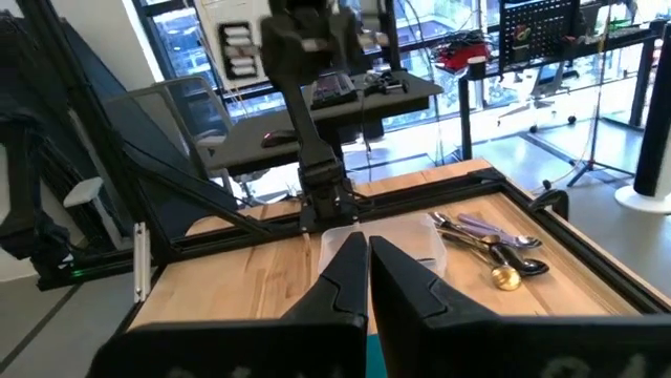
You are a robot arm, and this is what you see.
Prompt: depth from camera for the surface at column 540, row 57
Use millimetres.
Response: It's roughly 2047 mm from the lens.

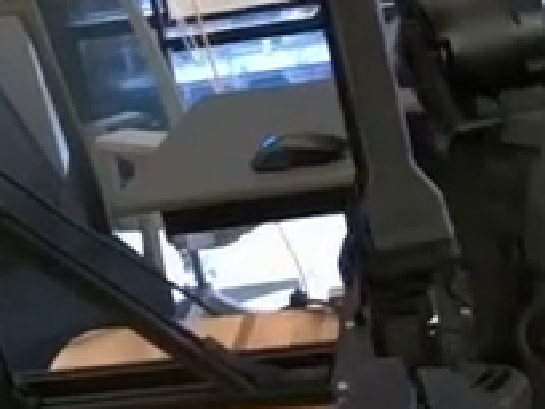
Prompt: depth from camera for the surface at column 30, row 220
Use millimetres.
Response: It's roughly 716 mm from the lens.

